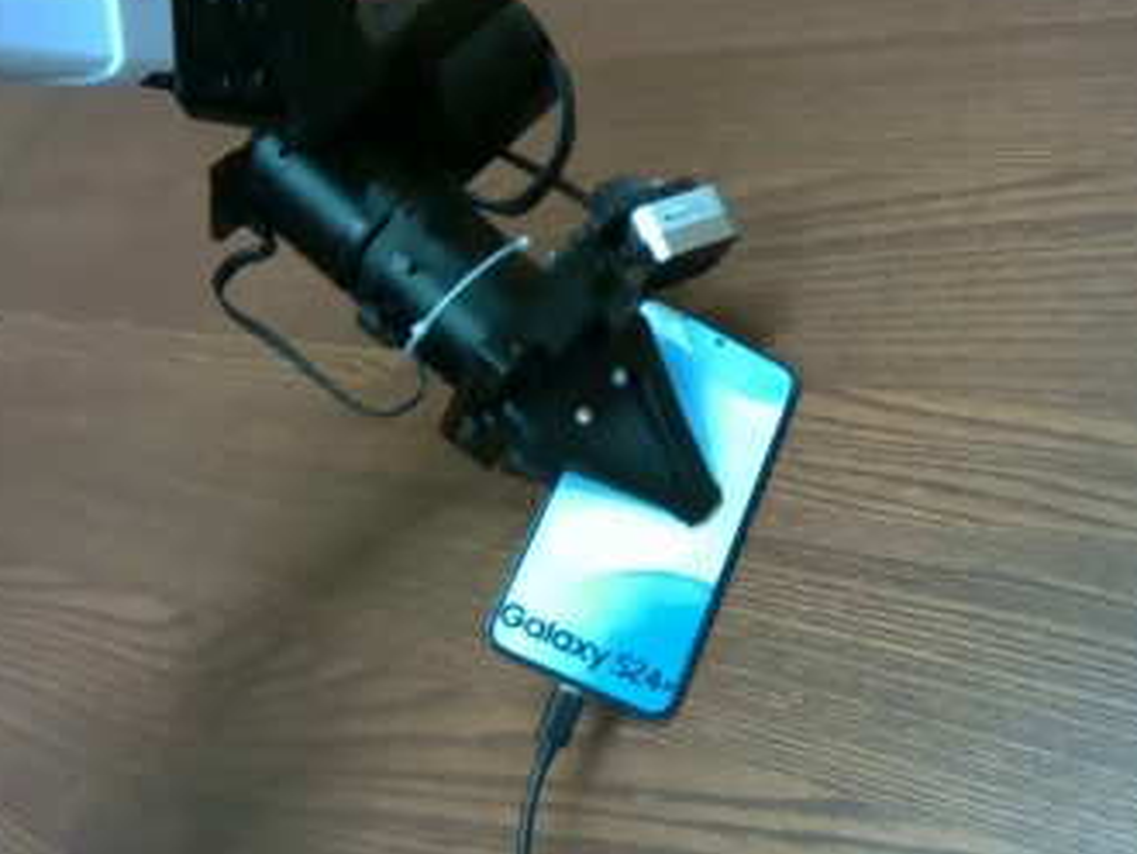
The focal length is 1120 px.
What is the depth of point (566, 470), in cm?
42.2
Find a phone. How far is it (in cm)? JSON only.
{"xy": [615, 590], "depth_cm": 42.8}
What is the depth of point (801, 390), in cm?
47.4
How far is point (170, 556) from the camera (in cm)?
57.8
